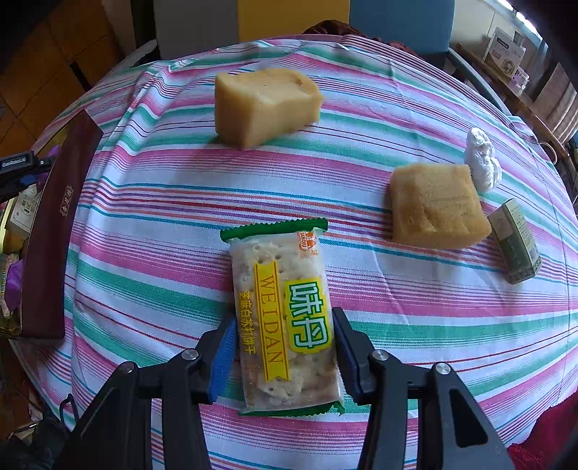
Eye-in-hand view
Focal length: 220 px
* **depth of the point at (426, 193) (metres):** 0.117
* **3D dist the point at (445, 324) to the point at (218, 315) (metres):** 0.148
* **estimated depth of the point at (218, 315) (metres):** 0.122
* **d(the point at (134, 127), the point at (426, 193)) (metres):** 0.282
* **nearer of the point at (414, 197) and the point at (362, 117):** point at (414, 197)
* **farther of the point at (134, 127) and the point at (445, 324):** point at (134, 127)
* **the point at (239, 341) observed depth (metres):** 0.105
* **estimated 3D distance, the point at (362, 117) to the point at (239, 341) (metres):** 0.214
